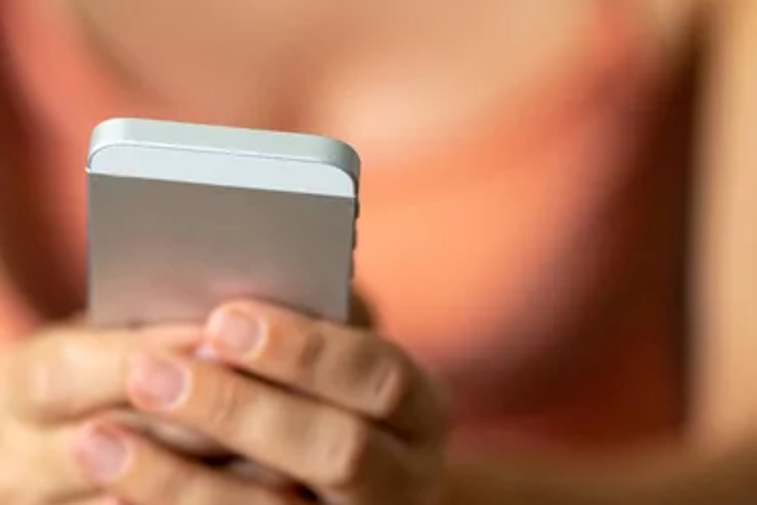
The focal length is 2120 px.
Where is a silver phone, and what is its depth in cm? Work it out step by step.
Pixel: (216, 220)
Edges: (90, 222), (355, 220)
Size in pixels = sqrt((355 - 90)^2 + (222 - 220)^2) = 265 px
Real size ≈ 5.8 cm
Distance = focal length * real size / size in pixels = 2120 * 5.8 / 265 = 46.4 cm
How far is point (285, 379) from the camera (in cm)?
50.2
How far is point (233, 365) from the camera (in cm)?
50.4
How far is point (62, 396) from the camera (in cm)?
52.9
